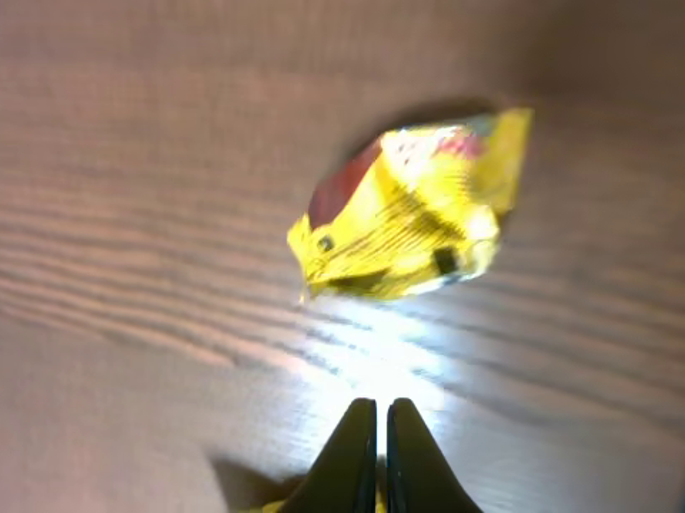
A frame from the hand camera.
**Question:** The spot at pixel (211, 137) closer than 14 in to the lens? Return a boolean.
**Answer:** true

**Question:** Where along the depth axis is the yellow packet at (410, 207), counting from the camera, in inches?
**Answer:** 6.8 in

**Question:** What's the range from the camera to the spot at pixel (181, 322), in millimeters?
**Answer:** 246 mm

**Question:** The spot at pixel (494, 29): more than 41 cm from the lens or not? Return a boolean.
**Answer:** false

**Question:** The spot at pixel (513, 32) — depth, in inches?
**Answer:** 6.8 in

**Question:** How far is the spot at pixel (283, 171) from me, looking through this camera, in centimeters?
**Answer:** 21.3 cm

